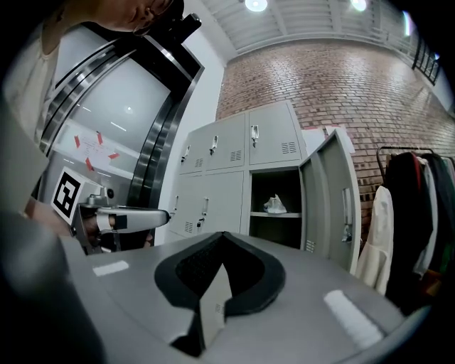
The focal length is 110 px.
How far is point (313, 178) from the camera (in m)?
0.339
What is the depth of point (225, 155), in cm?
66.3
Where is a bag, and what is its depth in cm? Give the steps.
Location: (274, 205)
Opposite edges: (266, 211), (282, 202)
Size in pixels = √((282 - 266)² + (211 - 202)²) = 18 px
True size ≈ 8.6 cm
Distance from the camera = focal length × true size / size in pixels = 110 × 8.6 / 18 = 52.6 cm
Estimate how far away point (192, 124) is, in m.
1.058
